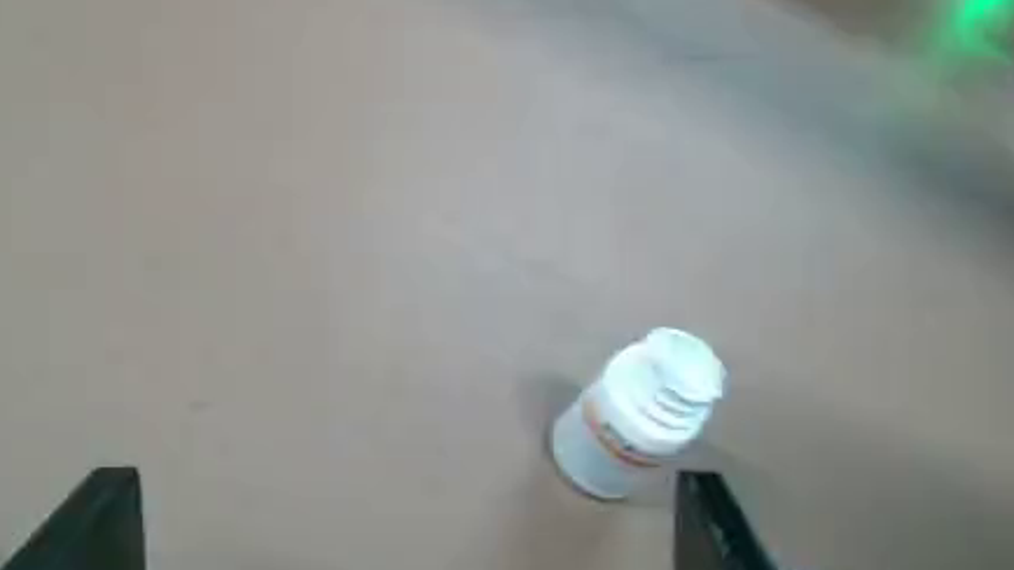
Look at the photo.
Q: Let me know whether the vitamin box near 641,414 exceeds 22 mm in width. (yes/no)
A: Yes
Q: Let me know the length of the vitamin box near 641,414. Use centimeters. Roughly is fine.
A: The true length of the vitamin box near 641,414, not its pixel size, is 6 cm.
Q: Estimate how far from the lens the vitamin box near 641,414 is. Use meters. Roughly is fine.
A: In camera coordinates, the vitamin box near 641,414 has a depth of 0.27 m.
